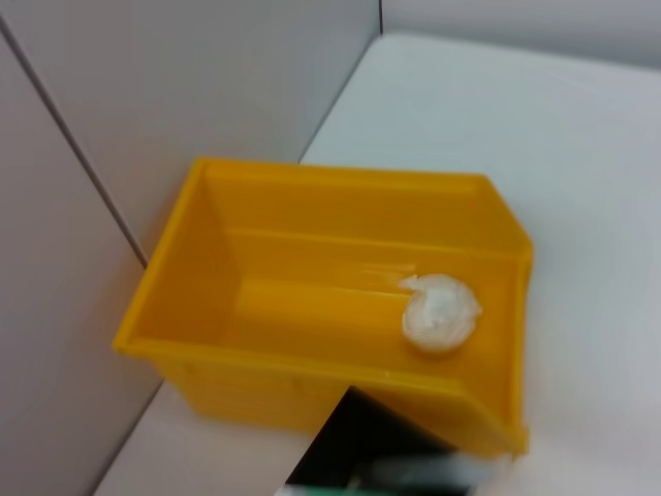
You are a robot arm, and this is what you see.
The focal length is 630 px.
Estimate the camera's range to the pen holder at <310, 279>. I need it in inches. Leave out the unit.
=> 18.7
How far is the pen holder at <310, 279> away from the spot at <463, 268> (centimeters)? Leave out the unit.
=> 11.6
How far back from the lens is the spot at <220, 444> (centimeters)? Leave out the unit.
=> 42.1
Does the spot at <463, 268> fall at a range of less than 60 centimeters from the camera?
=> yes
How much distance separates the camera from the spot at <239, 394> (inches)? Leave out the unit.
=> 14.6
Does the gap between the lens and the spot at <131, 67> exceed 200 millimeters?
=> yes
